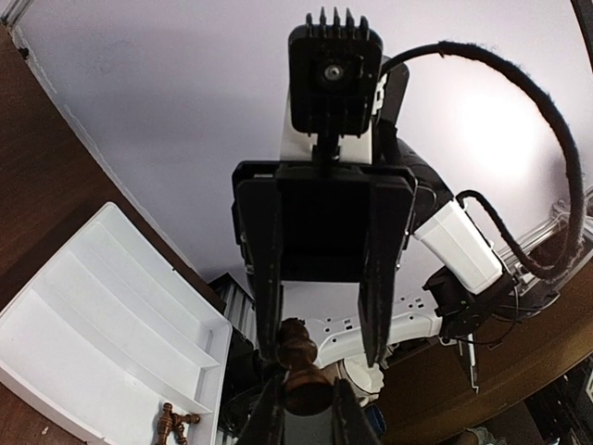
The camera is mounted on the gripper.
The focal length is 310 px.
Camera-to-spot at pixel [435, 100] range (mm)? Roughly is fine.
471 millimeters
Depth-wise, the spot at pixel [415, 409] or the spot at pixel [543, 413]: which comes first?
The spot at pixel [415, 409]
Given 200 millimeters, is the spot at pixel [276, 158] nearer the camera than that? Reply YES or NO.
NO
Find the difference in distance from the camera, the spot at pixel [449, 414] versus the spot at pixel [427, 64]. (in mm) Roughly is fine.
1669 millimeters
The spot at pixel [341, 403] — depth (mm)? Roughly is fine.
75 millimeters
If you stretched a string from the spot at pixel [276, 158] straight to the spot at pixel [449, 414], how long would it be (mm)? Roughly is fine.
2619 millimeters
